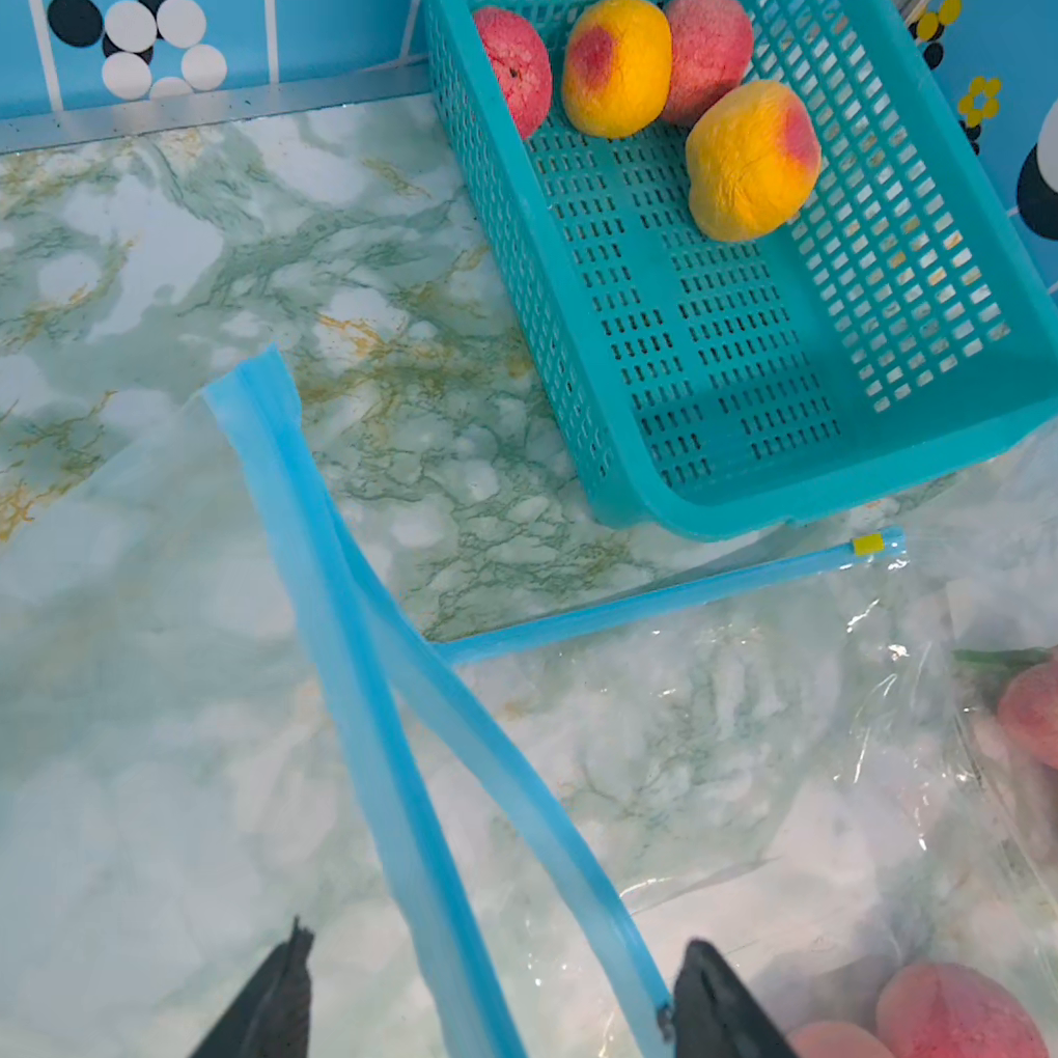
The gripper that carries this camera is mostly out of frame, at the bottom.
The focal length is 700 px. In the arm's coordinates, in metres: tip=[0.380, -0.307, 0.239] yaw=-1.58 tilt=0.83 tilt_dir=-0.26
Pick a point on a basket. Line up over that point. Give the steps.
Basket: pixel (856, 478)
Spot straight below the gripper: (476, 973)
Gap right in the picture ~ 0.195 m
Gap up in the picture ~ 0.151 m
Picture right, in the arm's axes = (cos(yaw), sin(yaw)) = (cos(-1.58), sin(-1.58)) = (-0.009, -1.000)
Picture up, in the arm's axes = (-sin(yaw), cos(yaw)) = (1.000, -0.009)
Move = gap right * picture right + gap up * picture up = 0.195 * (-0.009, -1.000) + 0.151 * (1.000, -0.009) = (0.149, -0.196) m
Target = tip + move = (0.380, -0.307) + (0.149, -0.196) = (0.529, -0.503) m
Length of the move = sqrt(0.149**2 + (-0.196)**2) = 0.246 m
Lined up to begin with (within 0.02 m)? 0.246 >= 0.02, so no
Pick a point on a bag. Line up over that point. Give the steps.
Bag: pixel (57, 754)
Spot straight below the gripper: (476, 973)
Gap right in the picture ~ -0.120 m
Gap up in the picture ~ 0.048 m
Picture right, in the arm's axes = (cos(yaw), sin(yaw)) = (cos(-1.58), sin(-1.58)) = (-0.009, -1.000)
Picture up, in the arm's axes = (-sin(yaw), cos(yaw)) = (1.000, -0.009)
Move = gap right * picture right + gap up * picture up = -0.120 * (-0.009, -1.000) + 0.048 * (1.000, -0.009) = (0.049, 0.120) m
Target = tip + move = (0.380, -0.307) + (0.049, 0.120) = (0.429, -0.187) m
Length of the move = sqrt(0.049**2 + 0.120**2) = 0.130 m
Lined up to begin with (within 0.02 m)? 0.130 >= 0.02, so no
